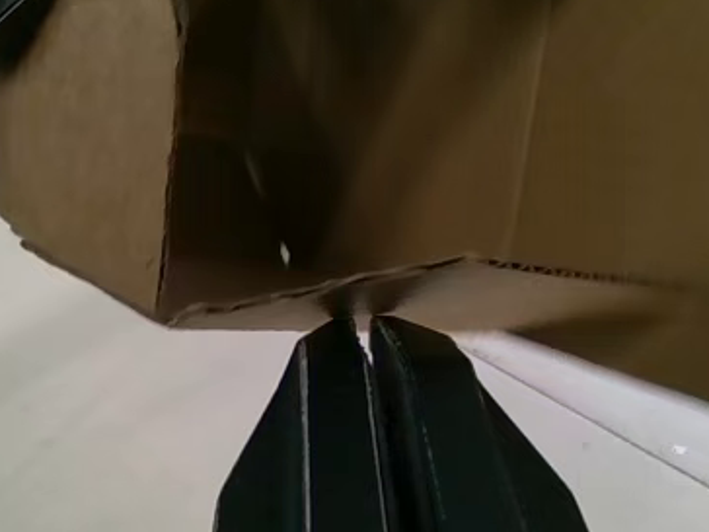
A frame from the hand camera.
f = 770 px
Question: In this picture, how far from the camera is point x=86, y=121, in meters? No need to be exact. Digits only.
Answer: 0.10

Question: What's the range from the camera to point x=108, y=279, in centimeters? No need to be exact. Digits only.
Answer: 9

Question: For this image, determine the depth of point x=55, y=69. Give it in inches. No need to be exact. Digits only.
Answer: 4

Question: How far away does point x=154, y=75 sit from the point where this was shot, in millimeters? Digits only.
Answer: 85

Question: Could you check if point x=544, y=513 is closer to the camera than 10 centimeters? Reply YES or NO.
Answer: YES

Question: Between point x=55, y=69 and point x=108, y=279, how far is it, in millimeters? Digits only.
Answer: 36

